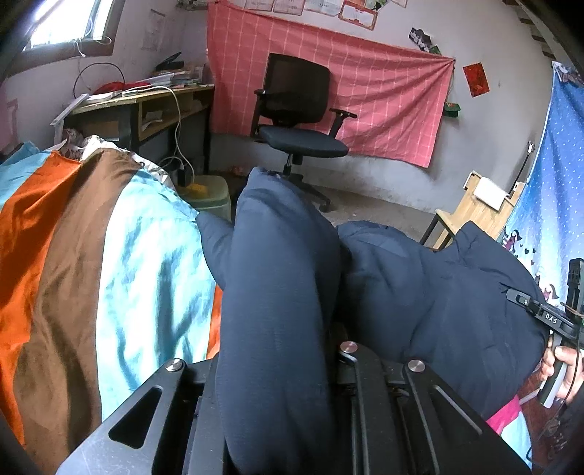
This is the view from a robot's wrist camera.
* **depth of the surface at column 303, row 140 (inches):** 45.2
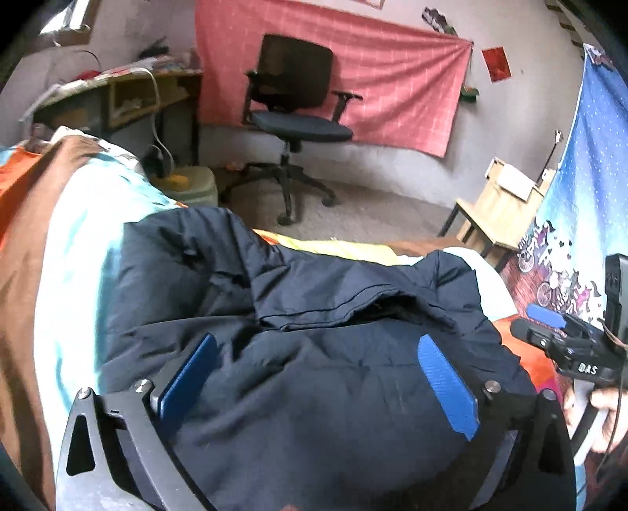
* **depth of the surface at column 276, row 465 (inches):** 4.4
